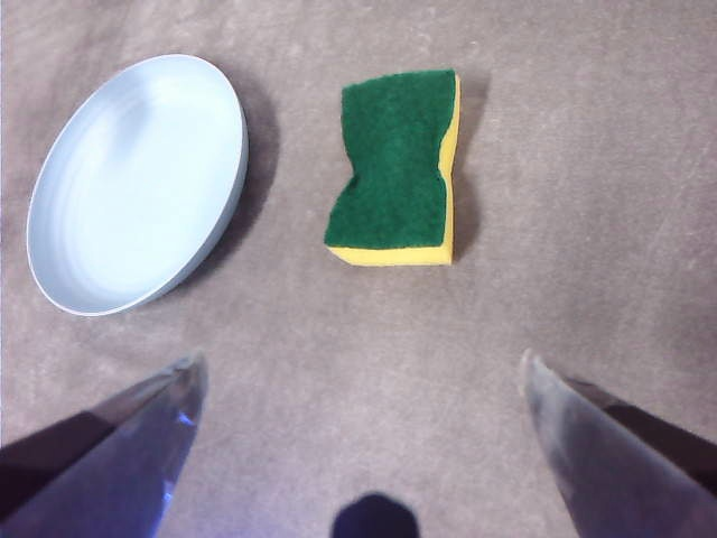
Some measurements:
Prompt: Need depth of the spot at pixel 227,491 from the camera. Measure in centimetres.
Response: Roughly 9 centimetres.

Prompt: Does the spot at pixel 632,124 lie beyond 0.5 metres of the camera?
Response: No

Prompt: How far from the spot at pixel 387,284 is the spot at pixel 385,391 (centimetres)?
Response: roughly 6 centimetres

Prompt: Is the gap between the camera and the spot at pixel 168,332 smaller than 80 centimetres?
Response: Yes

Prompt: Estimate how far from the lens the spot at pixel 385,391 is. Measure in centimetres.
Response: That's 27 centimetres.

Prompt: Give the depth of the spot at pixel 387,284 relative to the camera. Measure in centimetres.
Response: It's 29 centimetres away.

